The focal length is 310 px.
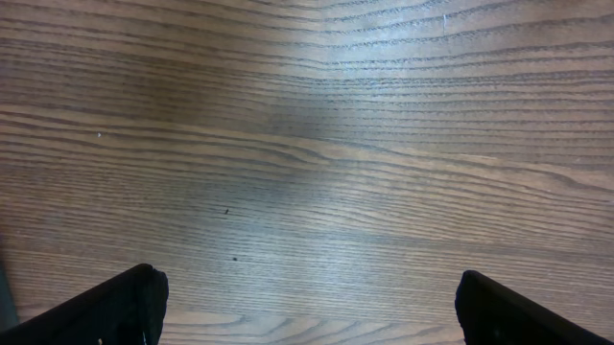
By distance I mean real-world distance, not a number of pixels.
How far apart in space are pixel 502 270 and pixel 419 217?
9.9 centimetres

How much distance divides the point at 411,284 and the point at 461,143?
5.01 inches

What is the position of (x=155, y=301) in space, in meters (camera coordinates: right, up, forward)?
(-0.047, -0.040, 0.095)

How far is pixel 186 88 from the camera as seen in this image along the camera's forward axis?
201 millimetres

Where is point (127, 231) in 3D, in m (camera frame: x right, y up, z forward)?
(-0.137, -0.044, 0.235)

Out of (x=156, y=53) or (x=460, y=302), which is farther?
(x=156, y=53)

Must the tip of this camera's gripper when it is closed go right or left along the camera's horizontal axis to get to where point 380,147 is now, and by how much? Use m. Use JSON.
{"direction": "right", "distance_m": 0.052}

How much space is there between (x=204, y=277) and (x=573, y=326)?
24.1 cm

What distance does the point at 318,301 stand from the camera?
268mm

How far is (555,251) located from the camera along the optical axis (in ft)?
0.87

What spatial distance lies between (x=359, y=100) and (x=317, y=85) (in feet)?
0.10

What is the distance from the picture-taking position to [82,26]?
186 mm

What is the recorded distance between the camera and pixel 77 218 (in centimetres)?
22.9

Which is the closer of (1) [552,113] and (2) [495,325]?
(2) [495,325]

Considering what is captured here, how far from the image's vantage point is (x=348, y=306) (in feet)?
0.89

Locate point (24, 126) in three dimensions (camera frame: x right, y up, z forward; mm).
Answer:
(-188, 31, 204)

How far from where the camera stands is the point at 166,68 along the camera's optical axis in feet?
0.64

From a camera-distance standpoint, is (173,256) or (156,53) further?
(173,256)

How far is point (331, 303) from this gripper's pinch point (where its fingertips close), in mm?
193

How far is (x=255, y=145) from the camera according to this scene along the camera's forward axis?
217 mm

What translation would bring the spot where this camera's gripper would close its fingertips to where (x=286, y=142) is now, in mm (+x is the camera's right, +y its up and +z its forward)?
(-14, 55, 122)

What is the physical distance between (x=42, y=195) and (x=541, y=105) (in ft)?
1.19

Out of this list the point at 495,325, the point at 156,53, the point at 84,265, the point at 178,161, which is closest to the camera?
the point at 495,325

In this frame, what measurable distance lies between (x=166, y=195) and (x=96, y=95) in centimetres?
8.0

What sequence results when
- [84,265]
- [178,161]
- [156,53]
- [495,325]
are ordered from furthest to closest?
1. [84,265]
2. [178,161]
3. [156,53]
4. [495,325]

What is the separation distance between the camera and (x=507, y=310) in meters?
0.07

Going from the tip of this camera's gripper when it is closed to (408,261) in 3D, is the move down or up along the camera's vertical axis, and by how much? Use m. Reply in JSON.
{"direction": "down", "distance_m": 0.040}
